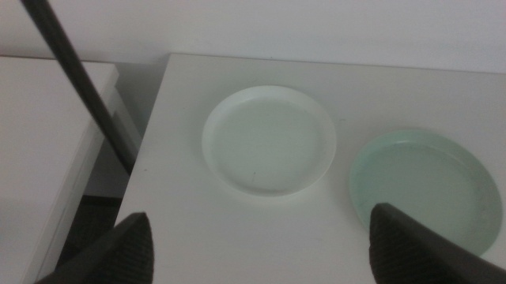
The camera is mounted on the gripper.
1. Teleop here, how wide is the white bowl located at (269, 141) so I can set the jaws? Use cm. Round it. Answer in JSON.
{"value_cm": 19}
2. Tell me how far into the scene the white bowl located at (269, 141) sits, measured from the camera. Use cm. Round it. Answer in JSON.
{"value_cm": 53}
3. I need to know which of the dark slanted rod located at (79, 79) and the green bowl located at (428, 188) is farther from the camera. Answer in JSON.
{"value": "green bowl"}
